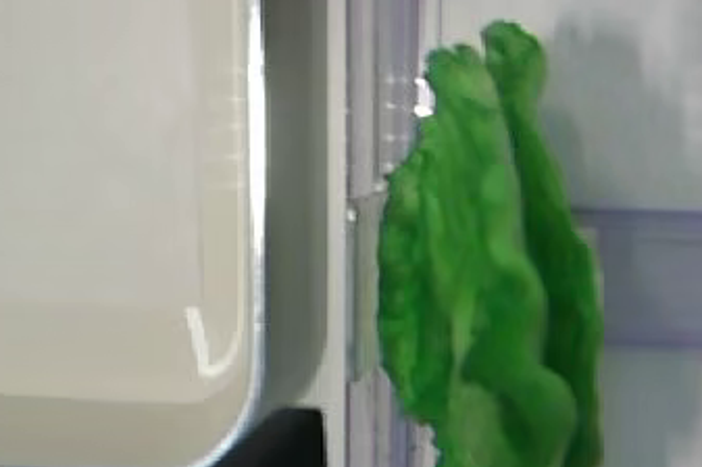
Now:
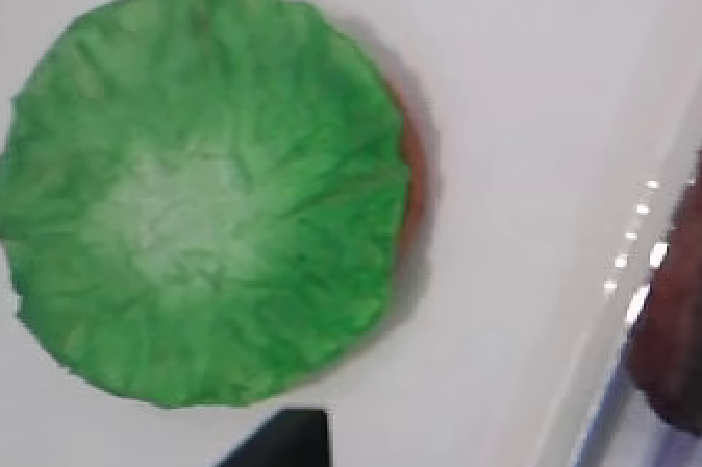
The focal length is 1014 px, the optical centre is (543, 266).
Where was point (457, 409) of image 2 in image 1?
out of view
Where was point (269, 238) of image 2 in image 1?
out of view
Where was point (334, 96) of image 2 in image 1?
out of view
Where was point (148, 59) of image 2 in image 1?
out of view
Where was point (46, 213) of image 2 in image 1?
out of view
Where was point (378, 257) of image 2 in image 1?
out of view
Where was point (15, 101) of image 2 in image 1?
out of view
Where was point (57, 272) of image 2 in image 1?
out of view
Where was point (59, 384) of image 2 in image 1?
out of view
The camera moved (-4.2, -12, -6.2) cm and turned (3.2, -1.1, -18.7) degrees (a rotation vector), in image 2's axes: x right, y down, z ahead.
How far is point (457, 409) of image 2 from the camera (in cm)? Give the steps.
Same point in image 1: out of view, so can't triangulate
Depth ≈ 30.6 cm
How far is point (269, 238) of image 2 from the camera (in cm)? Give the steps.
Same point in image 1: out of view, so can't triangulate
Depth ≈ 28.7 cm
